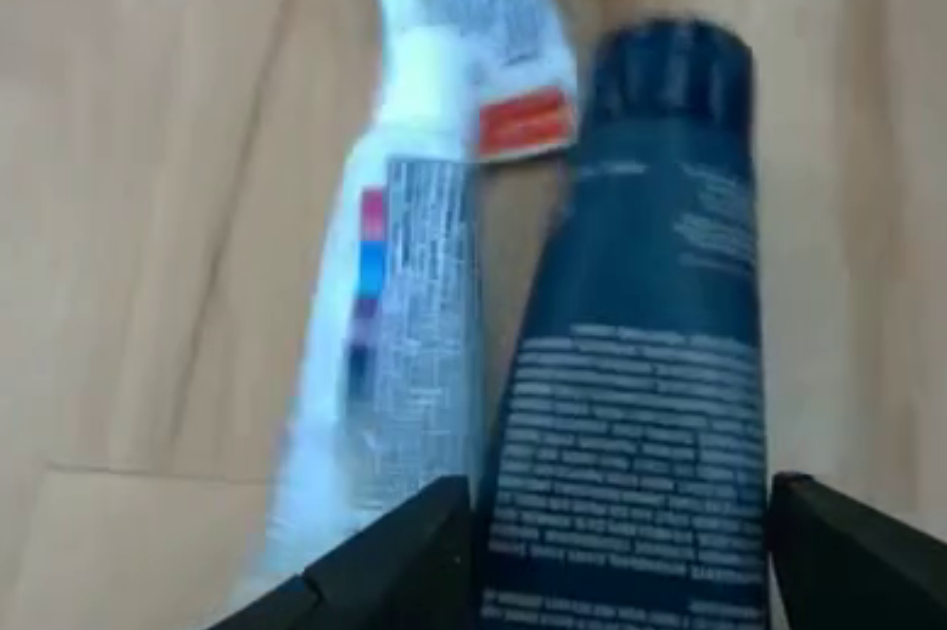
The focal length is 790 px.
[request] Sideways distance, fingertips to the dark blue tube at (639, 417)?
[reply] Best guess: 0.2 cm right.
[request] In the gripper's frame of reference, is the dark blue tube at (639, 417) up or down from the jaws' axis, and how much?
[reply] Jog 1.5 cm up.
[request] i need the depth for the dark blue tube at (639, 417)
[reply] Its depth is about 10.1 cm.
